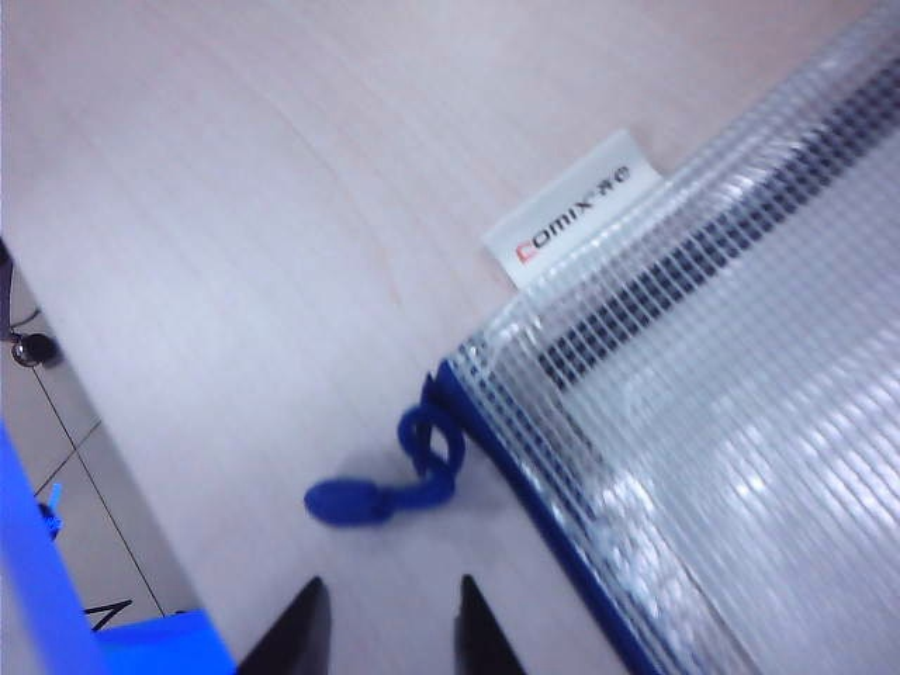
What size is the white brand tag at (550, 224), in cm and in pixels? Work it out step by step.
Real span ~ 4.3 cm
Edge pixels: (500, 264), (642, 153)
Span in the image = sqrt((642 - 500)**2 + (264 - 153)**2) = 180 px
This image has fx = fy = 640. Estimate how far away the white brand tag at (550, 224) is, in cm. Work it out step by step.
Depth = focal length * real span / span in the image = 640 * 4.3 / 180 = 15.3 cm
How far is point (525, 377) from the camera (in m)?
0.153
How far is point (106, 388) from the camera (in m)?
0.209
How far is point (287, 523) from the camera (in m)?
0.173
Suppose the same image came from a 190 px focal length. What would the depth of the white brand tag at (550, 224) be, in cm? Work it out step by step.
Depth = focal length * real span / span in the image = 190 * 4.3 / 180 = 4.5 cm
